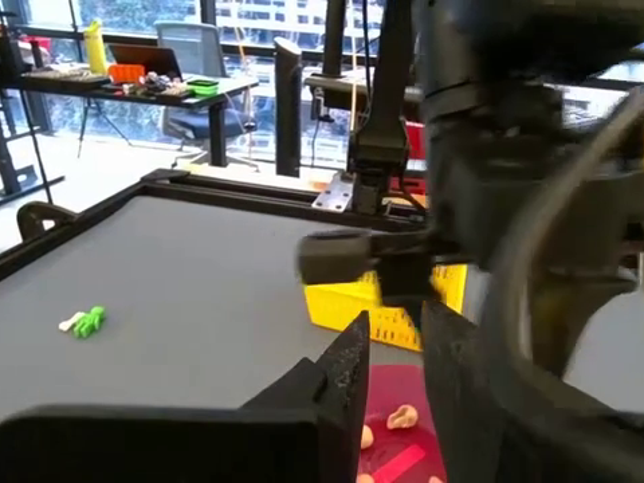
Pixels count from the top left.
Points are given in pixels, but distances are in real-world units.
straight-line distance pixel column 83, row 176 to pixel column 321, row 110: 99 inches.
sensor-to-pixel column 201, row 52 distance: 124 inches.
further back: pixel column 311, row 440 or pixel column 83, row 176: Pixel column 83, row 176.
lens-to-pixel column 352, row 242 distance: 8 inches.
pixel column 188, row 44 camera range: 123 inches.
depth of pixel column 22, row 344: 16 inches.
